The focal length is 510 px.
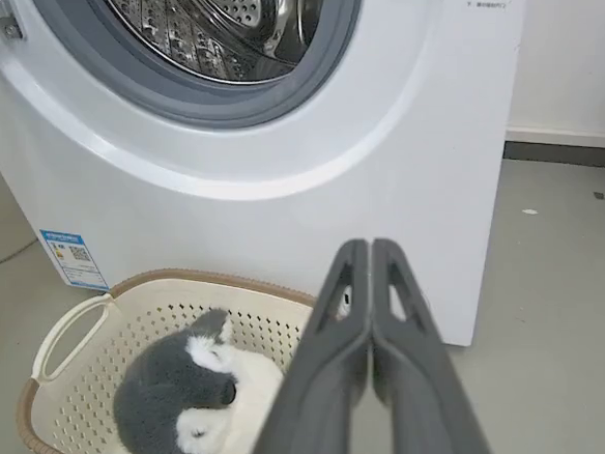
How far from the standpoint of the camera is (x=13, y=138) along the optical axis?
641 millimetres

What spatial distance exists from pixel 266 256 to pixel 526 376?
1.207 ft

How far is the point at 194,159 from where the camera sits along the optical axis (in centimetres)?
59.3

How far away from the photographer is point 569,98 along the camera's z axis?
2.923ft

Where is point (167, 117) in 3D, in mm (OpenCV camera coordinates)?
(-146, -120, 574)

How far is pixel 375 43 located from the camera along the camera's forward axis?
17.47 inches

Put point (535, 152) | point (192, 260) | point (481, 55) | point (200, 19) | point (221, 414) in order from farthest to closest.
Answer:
point (535, 152)
point (200, 19)
point (192, 260)
point (221, 414)
point (481, 55)

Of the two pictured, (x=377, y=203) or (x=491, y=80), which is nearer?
(x=491, y=80)

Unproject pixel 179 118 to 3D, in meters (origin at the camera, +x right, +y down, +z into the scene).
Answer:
(-0.132, -0.118, 0.570)

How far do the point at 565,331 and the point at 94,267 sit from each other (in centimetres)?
67.3

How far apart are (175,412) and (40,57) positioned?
0.40 metres

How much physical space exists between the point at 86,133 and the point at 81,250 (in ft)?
0.66

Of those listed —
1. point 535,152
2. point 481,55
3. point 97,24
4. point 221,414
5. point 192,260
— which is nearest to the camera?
point 481,55

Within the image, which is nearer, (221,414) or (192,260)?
(221,414)

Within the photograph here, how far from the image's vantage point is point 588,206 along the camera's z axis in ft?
2.86

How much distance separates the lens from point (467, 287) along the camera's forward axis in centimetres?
57.0

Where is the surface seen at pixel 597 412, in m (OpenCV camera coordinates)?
(0.357, 0.225, 0.579)

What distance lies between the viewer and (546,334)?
67.3cm

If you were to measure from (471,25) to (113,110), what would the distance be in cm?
39.8

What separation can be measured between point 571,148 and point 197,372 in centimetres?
83.4

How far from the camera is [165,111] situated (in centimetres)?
56.9

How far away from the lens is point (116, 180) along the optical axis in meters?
0.63

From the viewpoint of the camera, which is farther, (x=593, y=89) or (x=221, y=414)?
(x=593, y=89)
